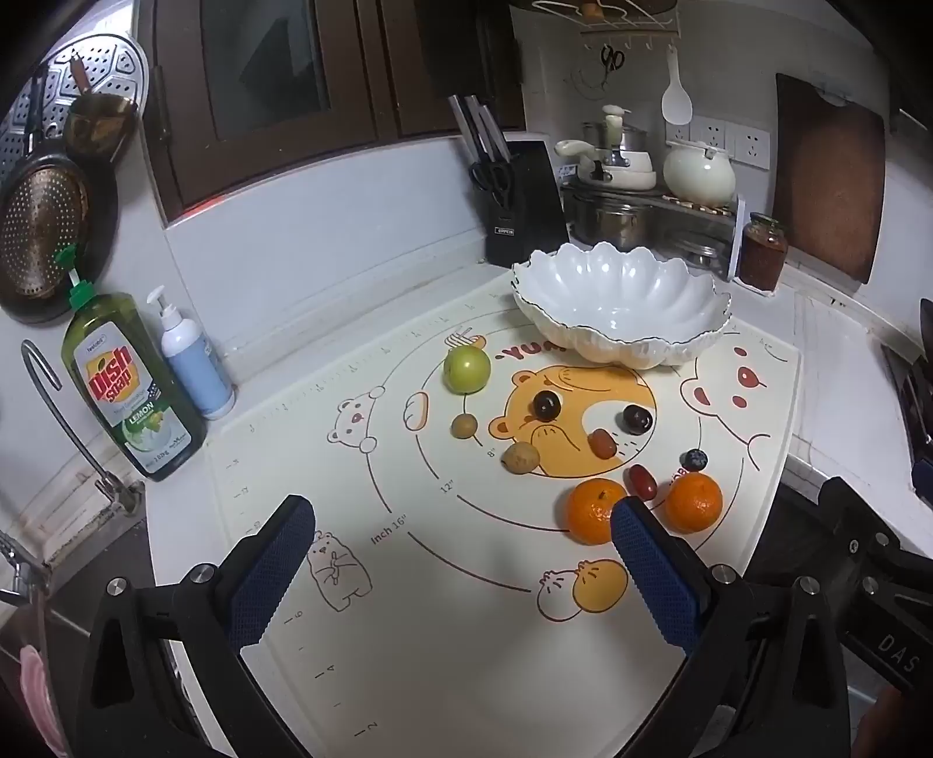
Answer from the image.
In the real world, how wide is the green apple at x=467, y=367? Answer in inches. 1.9
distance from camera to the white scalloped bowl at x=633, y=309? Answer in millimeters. 463
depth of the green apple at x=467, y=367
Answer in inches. 13.7
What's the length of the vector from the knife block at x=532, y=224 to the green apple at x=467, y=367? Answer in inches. 14.6
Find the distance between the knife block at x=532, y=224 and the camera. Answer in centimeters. 57.1
